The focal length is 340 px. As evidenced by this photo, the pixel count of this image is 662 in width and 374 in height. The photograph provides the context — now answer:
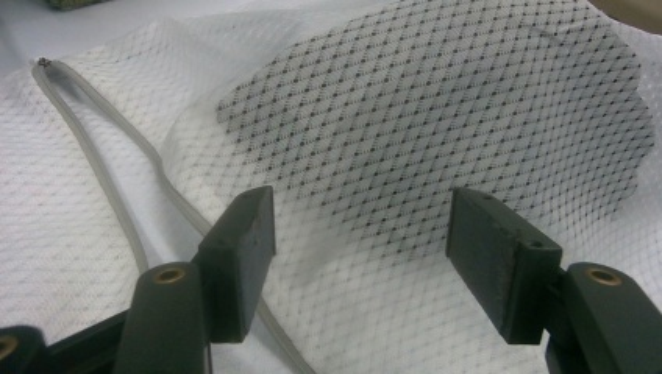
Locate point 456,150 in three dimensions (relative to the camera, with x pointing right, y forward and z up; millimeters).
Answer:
(56, 150, 16)

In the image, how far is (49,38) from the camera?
241 mm

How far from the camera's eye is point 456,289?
157 mm

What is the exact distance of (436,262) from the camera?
0.531 feet

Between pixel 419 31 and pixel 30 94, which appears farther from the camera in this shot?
pixel 30 94

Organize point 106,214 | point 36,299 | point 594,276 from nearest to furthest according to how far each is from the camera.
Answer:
point 594,276
point 36,299
point 106,214

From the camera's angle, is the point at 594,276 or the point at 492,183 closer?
the point at 594,276

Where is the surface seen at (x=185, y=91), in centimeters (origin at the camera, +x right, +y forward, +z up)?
(-9.3, 21.6, 6.1)

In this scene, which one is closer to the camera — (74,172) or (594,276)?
(594,276)

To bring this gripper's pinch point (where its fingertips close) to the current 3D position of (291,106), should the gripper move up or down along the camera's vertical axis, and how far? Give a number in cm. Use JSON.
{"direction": "up", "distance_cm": 4.2}

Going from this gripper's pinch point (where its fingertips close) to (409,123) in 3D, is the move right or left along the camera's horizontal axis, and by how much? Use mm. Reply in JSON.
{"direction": "right", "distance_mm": 26}

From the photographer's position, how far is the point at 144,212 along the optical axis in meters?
0.171

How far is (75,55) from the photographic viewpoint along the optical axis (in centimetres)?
22.9

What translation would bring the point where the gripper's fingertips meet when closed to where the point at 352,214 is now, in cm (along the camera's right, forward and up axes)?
(0.1, 4.9, -0.7)

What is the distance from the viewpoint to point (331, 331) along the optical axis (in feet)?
0.492

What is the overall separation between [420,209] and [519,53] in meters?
0.078

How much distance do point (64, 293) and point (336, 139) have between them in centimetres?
13.0

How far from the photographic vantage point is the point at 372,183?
158 millimetres

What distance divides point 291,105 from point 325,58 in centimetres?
2.5

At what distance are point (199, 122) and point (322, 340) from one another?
0.378 ft

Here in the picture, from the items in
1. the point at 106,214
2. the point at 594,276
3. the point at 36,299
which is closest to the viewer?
the point at 594,276

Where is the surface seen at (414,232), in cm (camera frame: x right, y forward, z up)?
(4.0, 16.3, -2.2)

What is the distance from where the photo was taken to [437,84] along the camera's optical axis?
0.144m

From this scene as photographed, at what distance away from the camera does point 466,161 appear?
5.88 inches

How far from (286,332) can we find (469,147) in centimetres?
11.4

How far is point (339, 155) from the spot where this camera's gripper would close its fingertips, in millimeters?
46

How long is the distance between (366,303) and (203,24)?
238 millimetres
